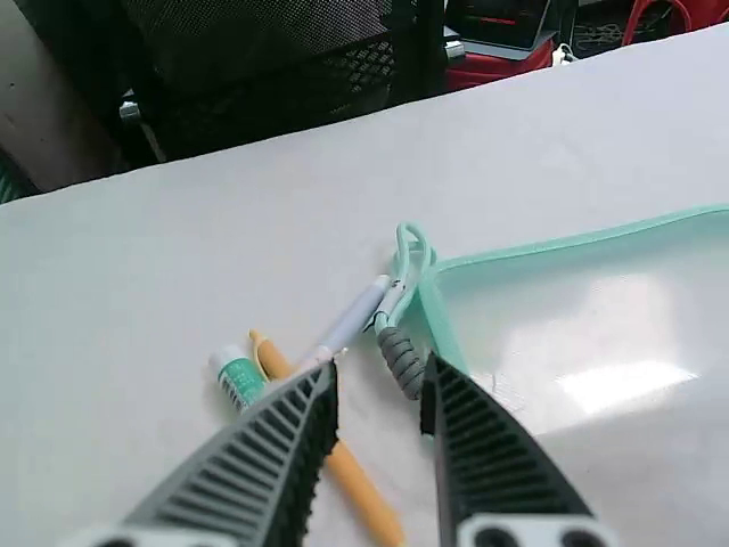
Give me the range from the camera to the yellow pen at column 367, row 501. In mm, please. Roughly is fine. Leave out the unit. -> 218
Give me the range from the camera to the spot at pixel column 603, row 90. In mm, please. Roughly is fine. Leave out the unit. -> 458
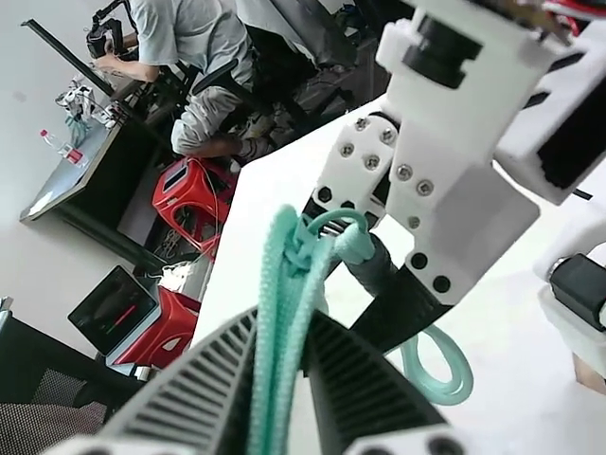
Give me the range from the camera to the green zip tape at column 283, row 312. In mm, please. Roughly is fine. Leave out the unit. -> 115
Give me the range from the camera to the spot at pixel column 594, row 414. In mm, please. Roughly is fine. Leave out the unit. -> 308
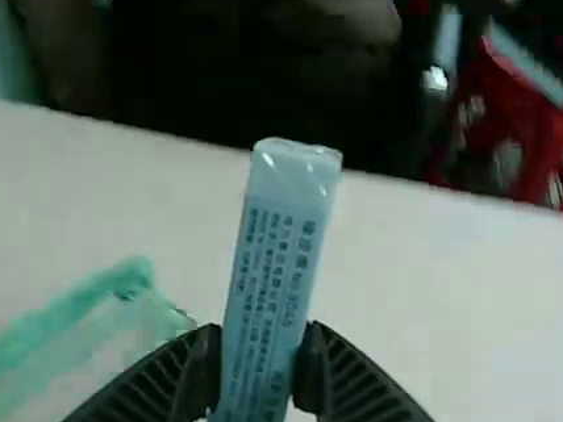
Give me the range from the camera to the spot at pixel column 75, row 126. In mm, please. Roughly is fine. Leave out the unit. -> 567
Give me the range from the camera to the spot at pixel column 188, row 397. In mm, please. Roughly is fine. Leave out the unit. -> 110
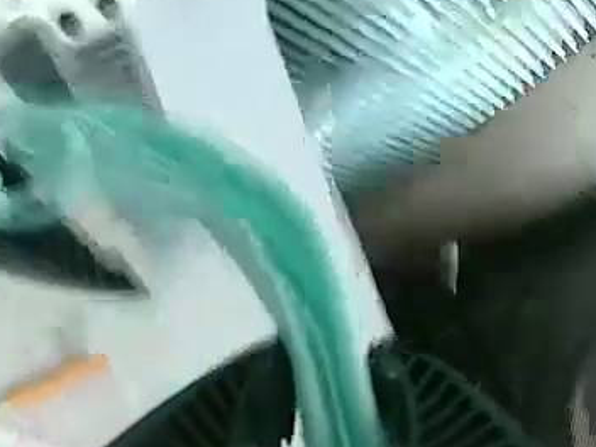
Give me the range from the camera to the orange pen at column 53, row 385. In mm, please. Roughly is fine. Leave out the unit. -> 353
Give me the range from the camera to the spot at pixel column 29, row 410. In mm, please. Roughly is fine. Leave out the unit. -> 341
